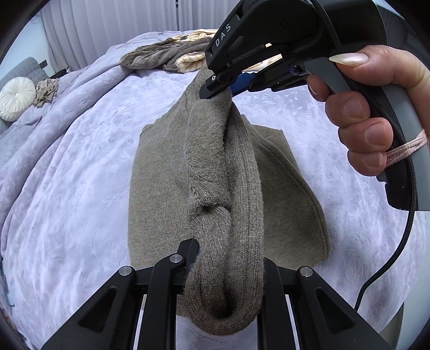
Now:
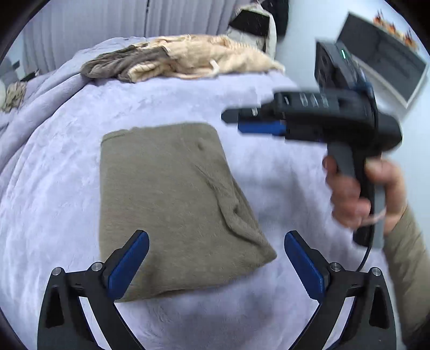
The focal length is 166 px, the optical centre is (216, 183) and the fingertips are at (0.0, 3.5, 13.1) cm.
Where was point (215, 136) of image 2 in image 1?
[282, 136]
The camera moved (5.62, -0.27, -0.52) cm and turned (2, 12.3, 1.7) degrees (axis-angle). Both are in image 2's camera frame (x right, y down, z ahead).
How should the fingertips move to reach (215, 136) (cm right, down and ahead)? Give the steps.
Match in image 1: (282, 136)
Lens distortion: too large to triangulate
Estimated depth: about 27.5 cm
Right of the camera: about -0.1 cm
Down from the camera: about -8.1 cm
Offset = (right, down, depth) - fingertips = (-0.1, -8.1, 27.5) - (0.0, 3.5, 13.1) = (-0.1, -11.6, 14.4) cm
Between the fingers? no
